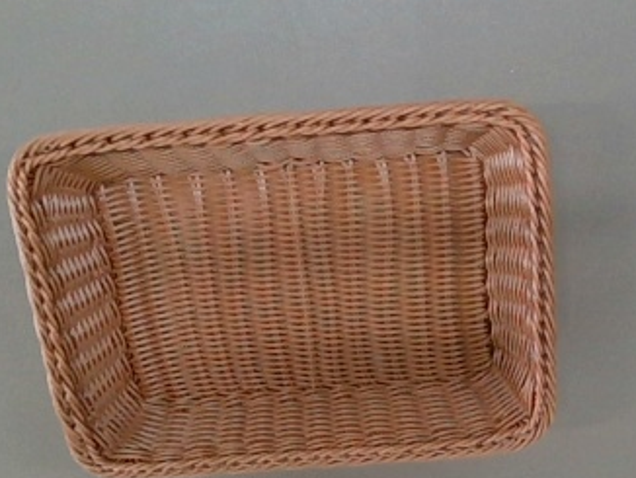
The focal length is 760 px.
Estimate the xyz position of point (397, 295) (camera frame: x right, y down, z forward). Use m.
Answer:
(0.059, 0.042, 0.551)

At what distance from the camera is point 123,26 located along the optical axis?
1.726 feet

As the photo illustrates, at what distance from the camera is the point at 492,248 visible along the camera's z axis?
1.740ft

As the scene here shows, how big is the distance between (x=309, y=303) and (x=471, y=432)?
0.15 meters

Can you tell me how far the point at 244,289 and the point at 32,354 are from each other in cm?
16.9

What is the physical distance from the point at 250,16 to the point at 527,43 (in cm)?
18.6

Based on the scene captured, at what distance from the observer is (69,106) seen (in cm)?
54.0

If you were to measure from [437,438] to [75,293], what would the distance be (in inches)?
10.59

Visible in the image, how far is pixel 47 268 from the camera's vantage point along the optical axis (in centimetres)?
51.2

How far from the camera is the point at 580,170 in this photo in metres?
0.52

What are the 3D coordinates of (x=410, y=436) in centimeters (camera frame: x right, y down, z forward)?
(6.5, 13.8, 51.9)

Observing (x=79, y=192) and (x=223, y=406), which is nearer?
(x=79, y=192)

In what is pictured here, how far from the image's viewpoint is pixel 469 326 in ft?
1.81

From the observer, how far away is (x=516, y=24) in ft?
1.66

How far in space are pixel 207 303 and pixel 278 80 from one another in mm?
169

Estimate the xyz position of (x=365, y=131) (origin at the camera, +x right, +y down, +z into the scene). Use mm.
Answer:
(31, -67, 479)

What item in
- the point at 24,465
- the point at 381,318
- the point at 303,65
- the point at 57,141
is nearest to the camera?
the point at 57,141

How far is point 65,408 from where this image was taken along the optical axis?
0.53 metres

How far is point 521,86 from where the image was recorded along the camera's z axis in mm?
513

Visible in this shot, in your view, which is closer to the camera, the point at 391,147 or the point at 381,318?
the point at 391,147

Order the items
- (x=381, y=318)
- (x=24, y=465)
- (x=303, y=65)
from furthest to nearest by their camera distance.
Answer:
1. (x=24, y=465)
2. (x=381, y=318)
3. (x=303, y=65)

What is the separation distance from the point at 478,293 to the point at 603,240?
0.10 meters

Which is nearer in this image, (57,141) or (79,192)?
(57,141)
